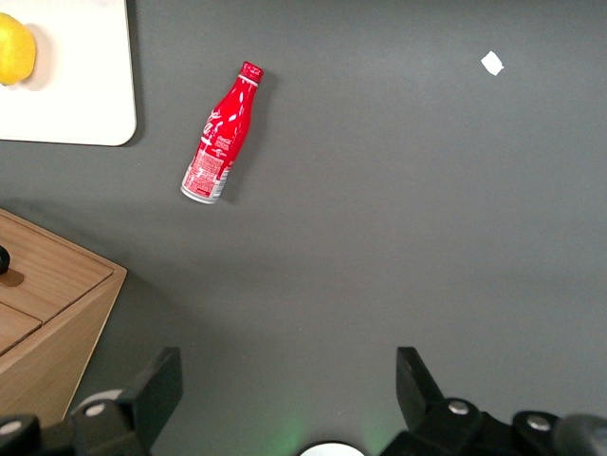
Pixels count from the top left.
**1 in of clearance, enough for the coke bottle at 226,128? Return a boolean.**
false

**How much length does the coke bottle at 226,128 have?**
roughly 0.187 m

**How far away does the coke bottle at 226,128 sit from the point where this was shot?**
roughly 0.454 m

